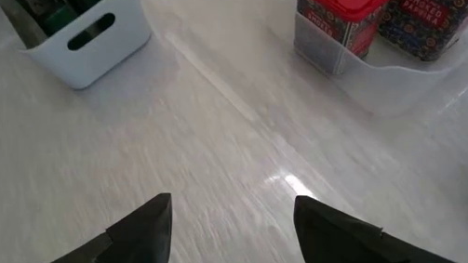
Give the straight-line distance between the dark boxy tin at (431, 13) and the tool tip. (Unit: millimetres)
Roughly 264 millimetres.
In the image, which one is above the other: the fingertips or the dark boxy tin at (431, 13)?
The dark boxy tin at (431, 13).
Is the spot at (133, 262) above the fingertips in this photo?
No.
